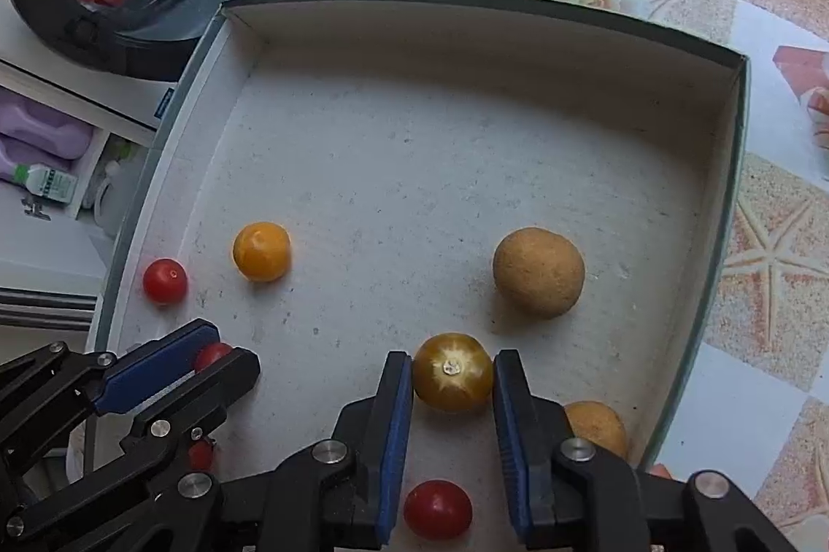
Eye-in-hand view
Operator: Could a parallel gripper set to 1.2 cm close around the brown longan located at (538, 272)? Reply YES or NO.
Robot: NO.
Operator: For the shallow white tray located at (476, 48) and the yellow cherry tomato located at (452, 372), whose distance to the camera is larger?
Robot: The shallow white tray.
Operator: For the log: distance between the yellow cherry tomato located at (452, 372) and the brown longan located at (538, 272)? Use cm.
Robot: 3.5 cm.
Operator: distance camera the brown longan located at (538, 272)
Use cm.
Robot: 11.2 cm.
